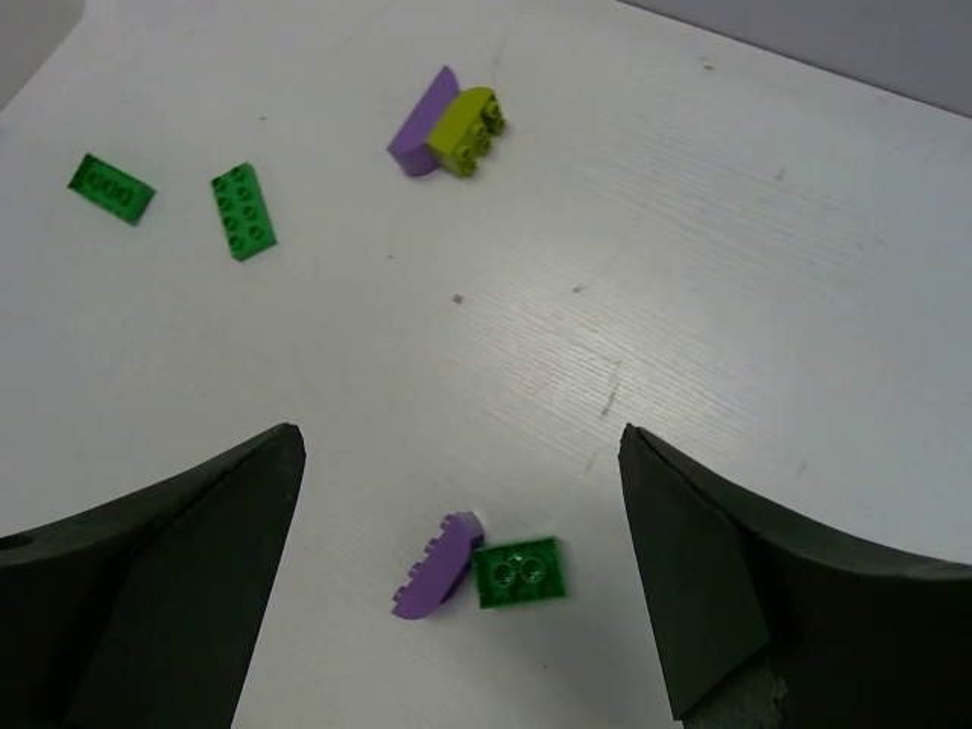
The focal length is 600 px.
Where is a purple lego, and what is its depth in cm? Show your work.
Position in the image: (436, 576)
Opposite edges: (406, 619), (475, 517)
Span in the image = sqrt((475 - 406)^2 + (619 - 517)^2) = 123 px
Physical span ≈ 6.4 cm
Depth = focal length * physical span / span in the image = 600 * 6.4 / 123 = 31.2 cm
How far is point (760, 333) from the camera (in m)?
0.325
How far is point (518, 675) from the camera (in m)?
0.328
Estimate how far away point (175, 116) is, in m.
0.448
